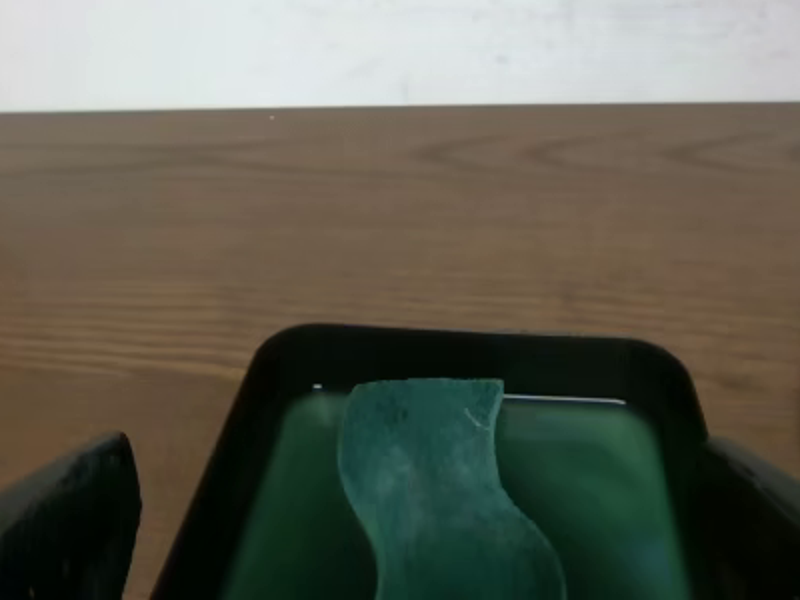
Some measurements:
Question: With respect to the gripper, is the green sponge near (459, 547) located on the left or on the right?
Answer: right

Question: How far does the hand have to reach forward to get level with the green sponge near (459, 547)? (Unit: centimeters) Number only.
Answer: 8.5

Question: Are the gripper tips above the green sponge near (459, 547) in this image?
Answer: yes

